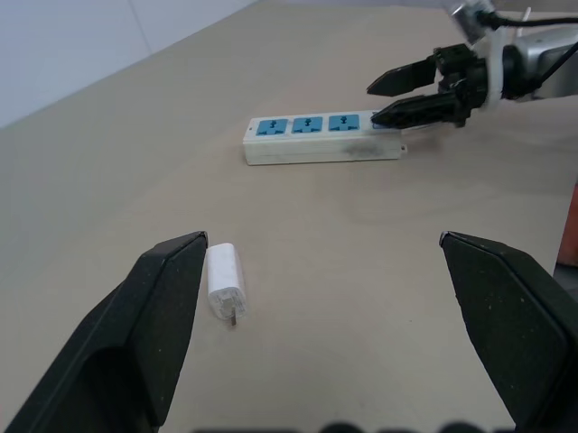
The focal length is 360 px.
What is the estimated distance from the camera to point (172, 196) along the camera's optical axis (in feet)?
1.317

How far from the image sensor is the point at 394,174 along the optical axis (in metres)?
0.376

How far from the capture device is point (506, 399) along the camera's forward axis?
7.2 centimetres

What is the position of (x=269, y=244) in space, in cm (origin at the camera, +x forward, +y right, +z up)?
(32.9, -1.8, -2.4)

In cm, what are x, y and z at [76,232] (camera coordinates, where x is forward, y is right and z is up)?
(37.6, -22.7, -1.6)

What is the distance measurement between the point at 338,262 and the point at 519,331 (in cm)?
23.6

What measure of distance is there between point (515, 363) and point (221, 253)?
0.752 ft

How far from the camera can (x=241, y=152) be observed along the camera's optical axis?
1.466 feet

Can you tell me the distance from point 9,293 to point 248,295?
229 millimetres

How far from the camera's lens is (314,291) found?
11.23 inches

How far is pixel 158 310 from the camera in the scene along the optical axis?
68 millimetres

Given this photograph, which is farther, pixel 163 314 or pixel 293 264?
pixel 293 264

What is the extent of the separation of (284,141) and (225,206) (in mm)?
98

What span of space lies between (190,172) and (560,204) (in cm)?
38.2

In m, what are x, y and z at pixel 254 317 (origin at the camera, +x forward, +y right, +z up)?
(0.274, -0.027, -0.077)

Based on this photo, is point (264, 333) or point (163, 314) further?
point (264, 333)

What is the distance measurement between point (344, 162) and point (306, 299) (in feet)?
0.599

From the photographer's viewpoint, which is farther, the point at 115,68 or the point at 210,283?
the point at 115,68

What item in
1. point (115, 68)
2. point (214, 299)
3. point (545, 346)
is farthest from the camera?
point (115, 68)

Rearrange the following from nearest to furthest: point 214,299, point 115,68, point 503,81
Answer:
point 214,299 < point 503,81 < point 115,68

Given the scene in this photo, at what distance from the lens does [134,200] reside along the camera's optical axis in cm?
40.4

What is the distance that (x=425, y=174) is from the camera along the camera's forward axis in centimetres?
36.8

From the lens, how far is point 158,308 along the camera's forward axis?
68 millimetres
